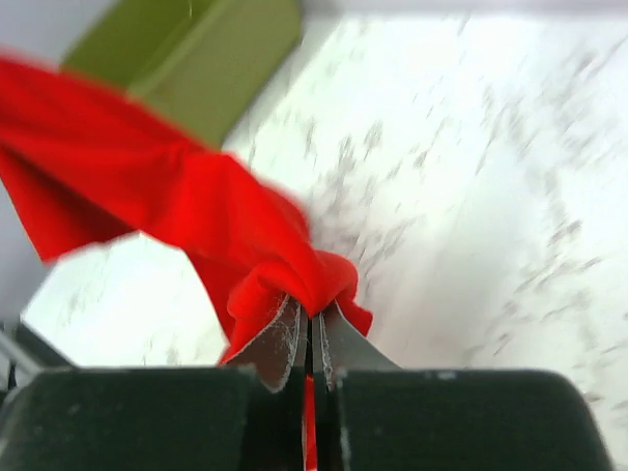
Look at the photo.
Looking at the spot at pixel (500, 145) and the spot at pixel (298, 187), what sits nearer the lens is the spot at pixel (500, 145).
The spot at pixel (350, 146) lies at roughly 56.7 centimeters from the camera.
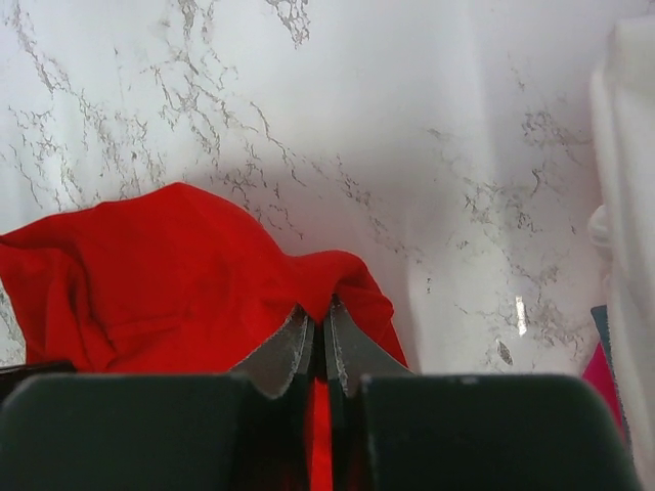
Looking at the spot at pixel (324, 305) and the spot at pixel (567, 259), what sits nearer the lens is the spot at pixel (324, 305).
The spot at pixel (142, 347) lies at roughly 30.6 centimeters from the camera.
